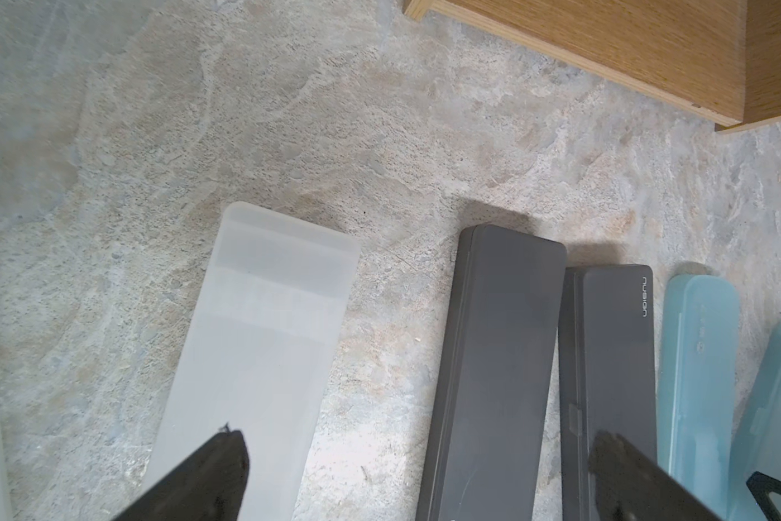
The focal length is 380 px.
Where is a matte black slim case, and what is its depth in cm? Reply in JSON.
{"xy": [485, 439], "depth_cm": 21.9}
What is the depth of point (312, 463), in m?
0.205
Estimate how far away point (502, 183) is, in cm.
25.4
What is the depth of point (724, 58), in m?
0.311
